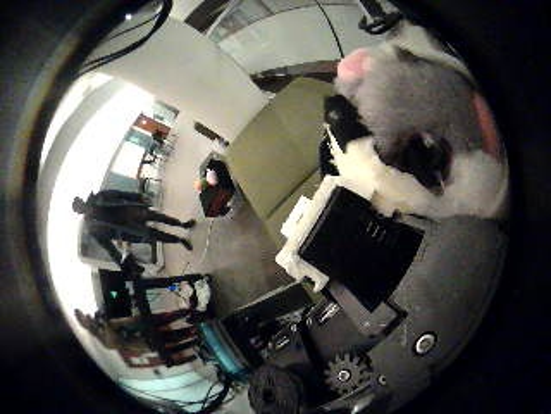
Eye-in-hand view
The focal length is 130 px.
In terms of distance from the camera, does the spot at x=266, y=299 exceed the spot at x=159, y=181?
No
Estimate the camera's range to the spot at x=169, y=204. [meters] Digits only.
2.61
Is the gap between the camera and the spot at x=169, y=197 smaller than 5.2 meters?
Yes
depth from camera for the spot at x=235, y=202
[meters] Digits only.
1.31
